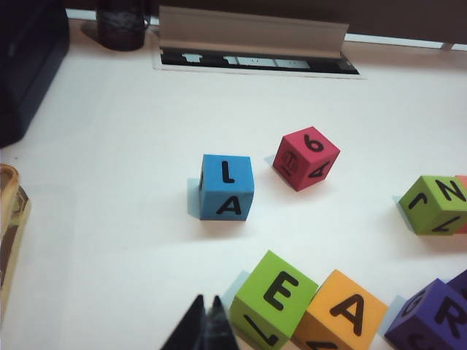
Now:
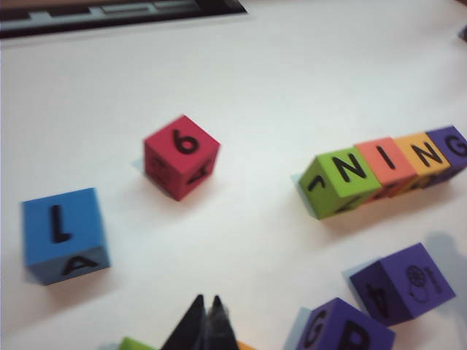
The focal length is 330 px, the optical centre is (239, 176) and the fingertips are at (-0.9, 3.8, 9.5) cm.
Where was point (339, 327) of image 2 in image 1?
[438, 300]
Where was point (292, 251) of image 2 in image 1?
[390, 251]
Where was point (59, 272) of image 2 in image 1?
[216, 208]
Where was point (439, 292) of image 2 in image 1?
out of view
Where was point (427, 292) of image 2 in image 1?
out of view
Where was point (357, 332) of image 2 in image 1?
[454, 307]
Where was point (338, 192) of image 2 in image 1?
[440, 205]
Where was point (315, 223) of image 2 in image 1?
[413, 236]
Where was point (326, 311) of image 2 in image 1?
[425, 290]
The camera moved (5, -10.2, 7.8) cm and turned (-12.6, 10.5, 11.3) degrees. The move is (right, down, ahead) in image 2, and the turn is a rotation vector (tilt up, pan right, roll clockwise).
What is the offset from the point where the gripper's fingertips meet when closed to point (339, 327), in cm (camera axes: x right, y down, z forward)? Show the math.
Match in image 1: (438, 300)
Lens distortion: small
With the camera's turn undone = (438, 300) rotated by (12.6, -10.5, -11.3) degrees = (368, 186)
Shift in y = 186 − 327 = -141 px
Pixels from centre = 186 − 176 = 10 px
Depth = (focal length × move down − pixels from centre × move ahead) ÷ shift = (330 × (-10.2) − 10 × 7.8) ÷ (-141) = (-3366 − 78) ÷ (-141) = -3444 ÷ (-141) = 24.4 cm
Right of the camera = (x − centre x) × depth ÷ focal length = (339 − 239) × 24.4 ÷ 330 = 7.4 cm
Down from the camera = (y − centre y) × depth ÷ focal length = (327 − 176) × 24.4 ÷ 330 = 11.2 cm
Offset = (right, down, depth) − fingertips = (7.4, 11.2, 24.4) − (-0.9, 3.8, 9.5) = (8.3, 7.4, 14.9) cm
Would closing now pinch that exact spot? no
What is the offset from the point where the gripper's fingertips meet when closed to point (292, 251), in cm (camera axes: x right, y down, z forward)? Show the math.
Match in image 1: (390, 251)
Lens distortion: small
With the camera's turn undone = (390, 251) rotated by (12.6, -10.5, -11.3) degrees = (324, 152)
Shift in y = 152 − 251 = -99 px
Pixels from centre = 152 − 176 = -24 px
Depth = (focal length × move down − pixels from centre × move ahead) ÷ shift = (330 × (-10.2) − (-24) × 7.8) ÷ (-99) = (-3366 − (-187.2)) ÷ (-99) = -3178.8 ÷ (-99) = 32.1 cm
Right of the camera = (x − centre x) × depth ÷ focal length = (292 − 239) × 32.1 ÷ 330 = 5.2 cm
Down from the camera = (y − centre y) × depth ÷ focal length = (251 − 176) × 32.1 ÷ 330 = 7.3 cm
Offset = (right, down, depth) − fingertips = (5.2, 7.3, 32.1) − (-0.9, 3.8, 9.5) = (6.1, 3.5, 22.6) cm
Would closing now pinch that exact spot? no
